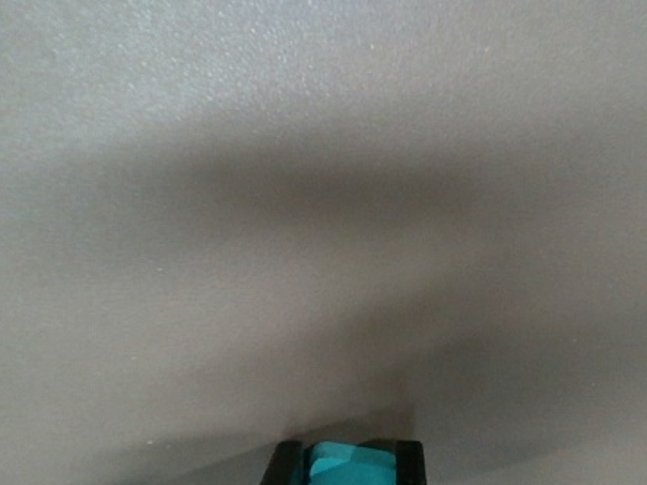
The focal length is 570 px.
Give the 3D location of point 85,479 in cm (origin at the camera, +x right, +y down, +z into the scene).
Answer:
(-6.3, 6.3, 15.5)

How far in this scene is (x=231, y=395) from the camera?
0.497ft

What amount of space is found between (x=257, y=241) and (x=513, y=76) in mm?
75

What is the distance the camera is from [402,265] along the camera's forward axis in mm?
146

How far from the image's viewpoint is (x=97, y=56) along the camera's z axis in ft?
0.43

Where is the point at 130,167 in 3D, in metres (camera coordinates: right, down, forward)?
(-0.044, -0.017, 0.137)

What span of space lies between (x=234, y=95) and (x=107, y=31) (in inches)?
1.17

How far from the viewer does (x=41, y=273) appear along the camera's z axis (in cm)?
14.2

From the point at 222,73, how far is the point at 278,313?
0.195 feet

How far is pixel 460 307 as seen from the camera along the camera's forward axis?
0.15m

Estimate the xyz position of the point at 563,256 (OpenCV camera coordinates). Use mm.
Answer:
(65, 4, 147)

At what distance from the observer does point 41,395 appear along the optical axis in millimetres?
149

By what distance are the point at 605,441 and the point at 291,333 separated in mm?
101

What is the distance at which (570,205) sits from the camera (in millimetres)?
144

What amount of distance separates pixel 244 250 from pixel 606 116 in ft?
0.32

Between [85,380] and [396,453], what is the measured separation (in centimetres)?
8.2

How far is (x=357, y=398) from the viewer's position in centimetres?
15.3

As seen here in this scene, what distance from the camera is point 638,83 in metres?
0.14
